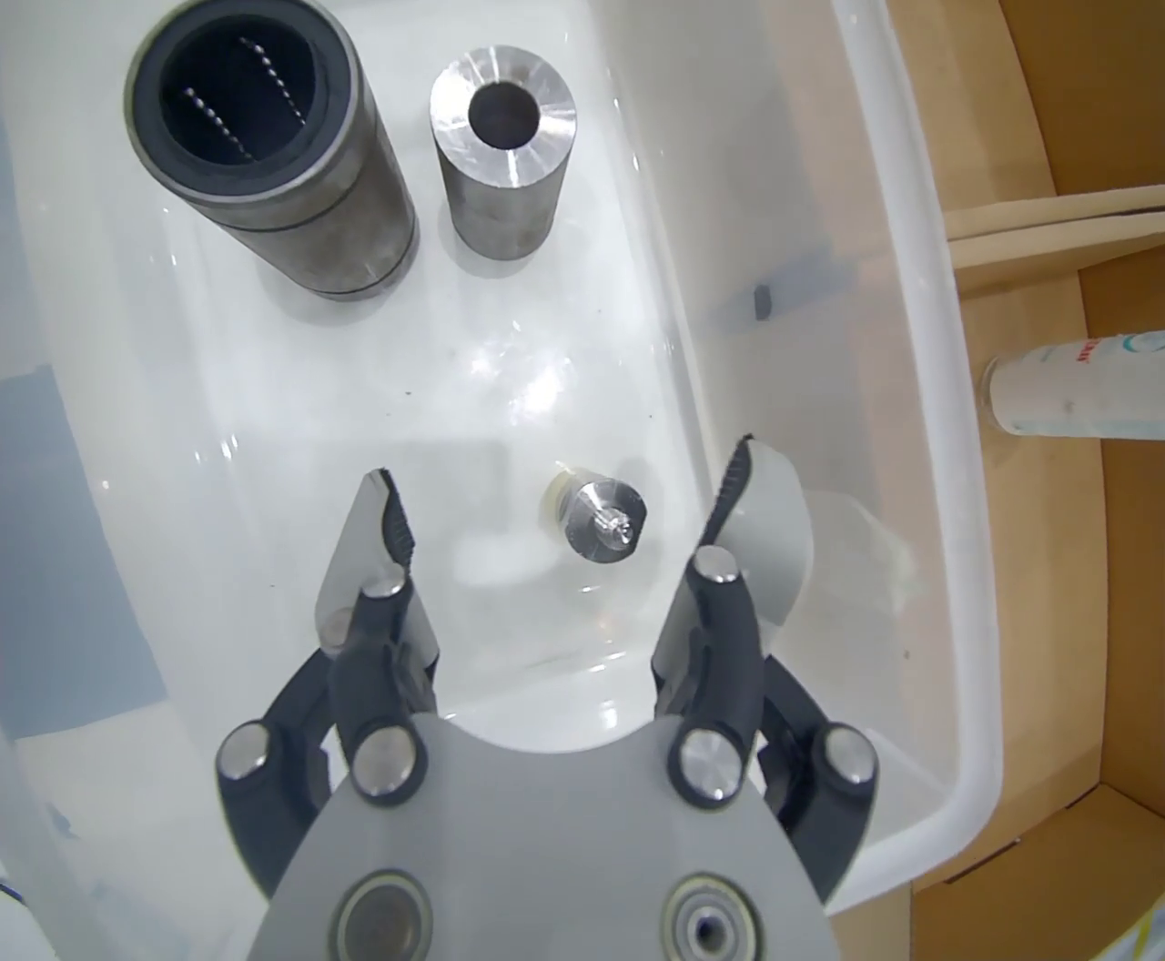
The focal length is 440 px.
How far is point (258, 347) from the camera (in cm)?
15.5
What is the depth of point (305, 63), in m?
0.092
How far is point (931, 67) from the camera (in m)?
0.175
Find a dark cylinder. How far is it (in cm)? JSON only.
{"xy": [252, 115], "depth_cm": 10.9}
